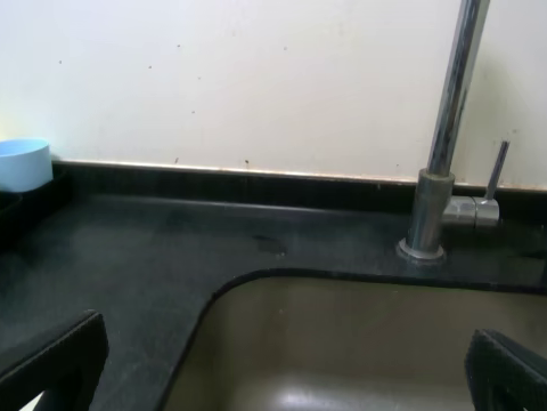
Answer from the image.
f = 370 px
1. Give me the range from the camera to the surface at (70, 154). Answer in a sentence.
From the look of it, the surface at (70, 154) is 0.553 m from the camera.
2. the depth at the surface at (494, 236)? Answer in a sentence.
Measured from the camera, the surface at (494, 236) is 0.478 m away.
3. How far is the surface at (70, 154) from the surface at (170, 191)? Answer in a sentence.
Taking depth into account, the surface at (70, 154) and the surface at (170, 191) are 0.157 m apart.
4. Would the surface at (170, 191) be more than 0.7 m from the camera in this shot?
Nope.
